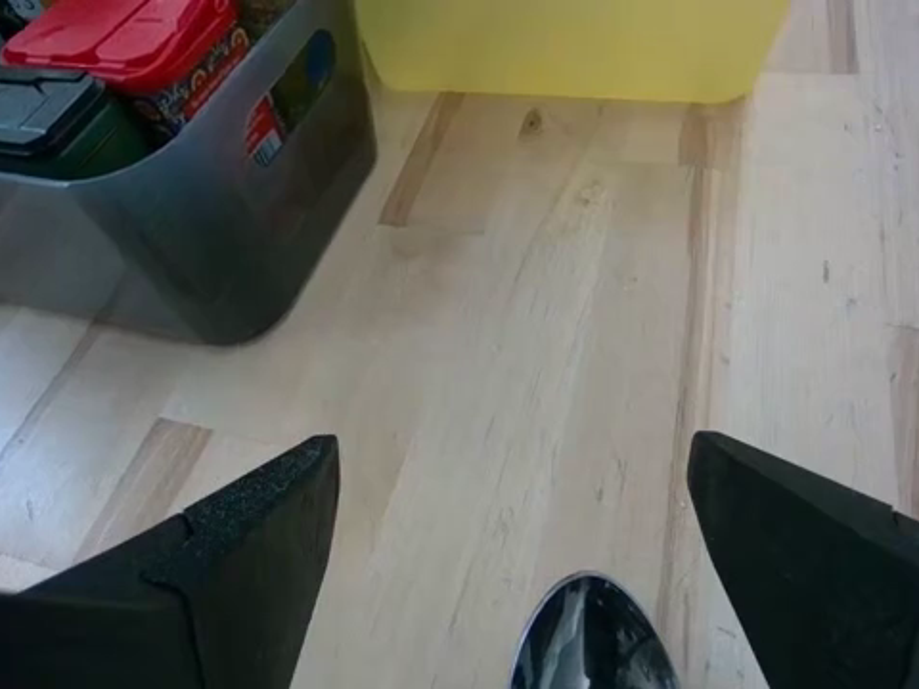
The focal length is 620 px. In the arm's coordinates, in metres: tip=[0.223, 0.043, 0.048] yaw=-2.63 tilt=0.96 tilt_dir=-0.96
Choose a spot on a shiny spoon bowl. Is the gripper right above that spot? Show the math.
Shiny spoon bowl: at (594, 634)
Going straight down, the gripper lands at: (534, 562)
Error right in the picture ≈ 0.012 m
Error up in the picture ≈ -0.022 m
Picture right, in the arm's axes = (cos(yaw), sin(yaw)) = (cos(-2.63), sin(-2.63)) = (-0.872, -0.490)
Picture up, in the arm's axes = (-sin(yaw), cos(yaw)) = (0.490, -0.872)
Move = error right × picture right + error up × picture up = 0.012 × (-0.872, -0.490) + (-0.022) × (0.490, -0.872) = (-0.021, 0.013) m
Goal = tip + move = (0.223, 0.043) + (-0.021, 0.013) = (0.202, 0.056) m
Distance to move = √((-0.021)² + 0.013²) = 0.025 m
Lined up (within 0.02 m)? 0.025 ≥ 0.02, so no
